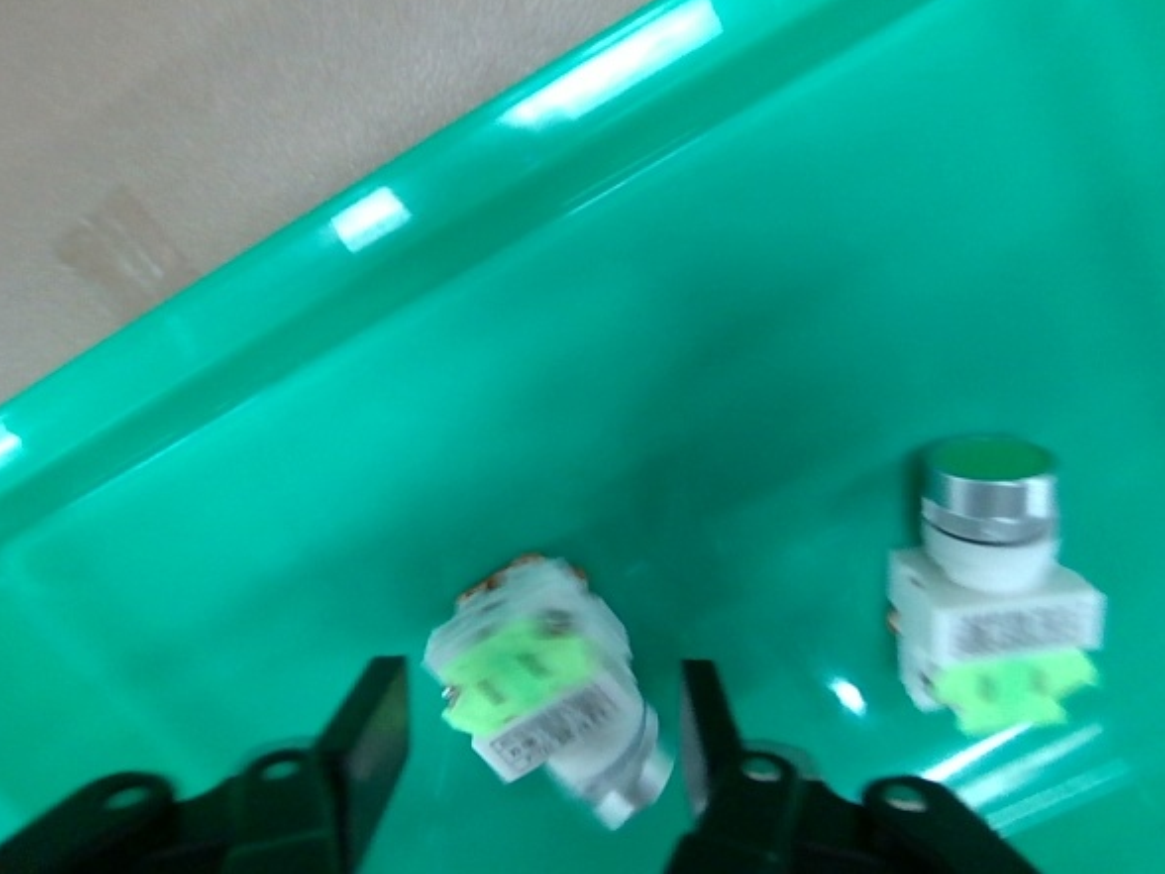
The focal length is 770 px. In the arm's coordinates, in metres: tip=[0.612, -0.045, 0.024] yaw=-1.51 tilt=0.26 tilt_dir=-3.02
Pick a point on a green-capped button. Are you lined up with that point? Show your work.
Green-capped button: pixel (547, 698)
Going straight down, the gripper lands at: (543, 683)
Offset right in the picture ≈ 0.002 m
Offset up in the picture ≈ -0.004 m
Picture right, in the arm's axes = (cos(yaw), sin(yaw)) = (cos(-1.51), sin(-1.51)) = (0.061, -0.998)
Picture up, in the arm's axes = (-sin(yaw), cos(yaw)) = (0.998, 0.061)
Move = offset right * picture right + offset up * picture up = 0.002 * (0.061, -0.998) + (-0.004) * (0.998, 0.061) = (-0.004, -0.002) m
Target = tip + move = (0.612, -0.045) + (-0.004, -0.002) = (0.608, -0.047) m
Length of the move = sqrt((-0.004)^2 + (-0.002)^2) = 0.004 m
Lined up (within 0.02 m)? 0.004 < 0.02, so yes
